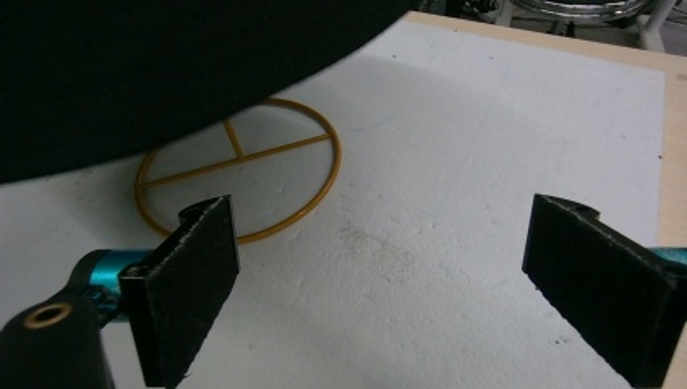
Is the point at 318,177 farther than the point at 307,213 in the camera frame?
Yes

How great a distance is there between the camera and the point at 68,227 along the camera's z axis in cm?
24.6

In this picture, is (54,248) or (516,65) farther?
(516,65)

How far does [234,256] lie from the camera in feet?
0.323

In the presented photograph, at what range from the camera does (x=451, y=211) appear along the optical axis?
23.1cm

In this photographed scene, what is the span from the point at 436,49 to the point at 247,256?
28.7 cm

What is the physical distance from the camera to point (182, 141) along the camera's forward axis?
0.298 metres

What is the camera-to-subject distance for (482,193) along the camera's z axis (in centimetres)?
23.9

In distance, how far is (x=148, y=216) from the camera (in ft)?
0.799

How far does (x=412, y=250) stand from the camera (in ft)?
0.704

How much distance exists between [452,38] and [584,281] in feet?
1.190

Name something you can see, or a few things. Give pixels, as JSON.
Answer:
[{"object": "yellow wire stand", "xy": [242, 159]}]

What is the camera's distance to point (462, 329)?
0.182 meters

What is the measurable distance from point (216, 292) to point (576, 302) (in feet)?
0.281

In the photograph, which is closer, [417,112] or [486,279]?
[486,279]

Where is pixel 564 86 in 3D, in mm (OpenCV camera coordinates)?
(197, -95, 310)

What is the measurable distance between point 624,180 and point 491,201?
0.307 feet

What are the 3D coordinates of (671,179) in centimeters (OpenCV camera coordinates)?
(22.2, -1.0, 23.6)
